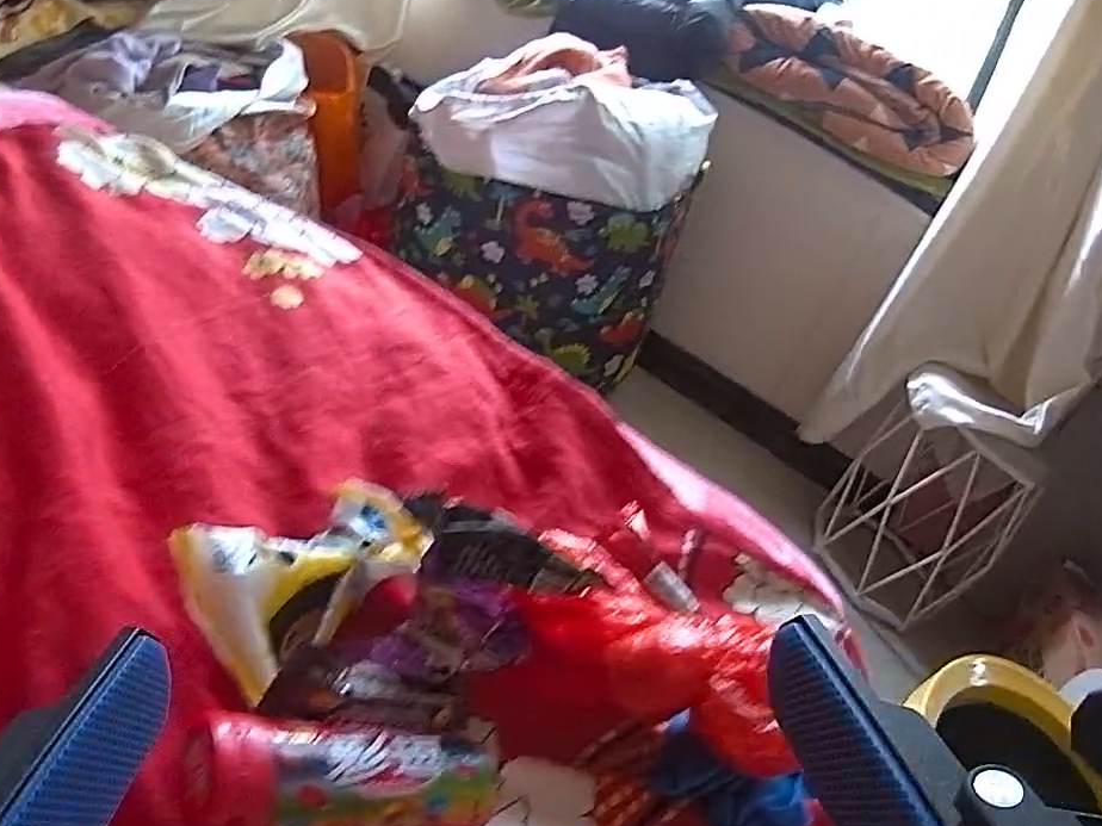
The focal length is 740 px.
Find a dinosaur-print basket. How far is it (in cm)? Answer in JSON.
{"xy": [569, 277], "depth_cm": 118.3}
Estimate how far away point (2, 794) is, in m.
0.06
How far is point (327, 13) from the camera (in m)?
1.45
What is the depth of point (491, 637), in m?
0.26
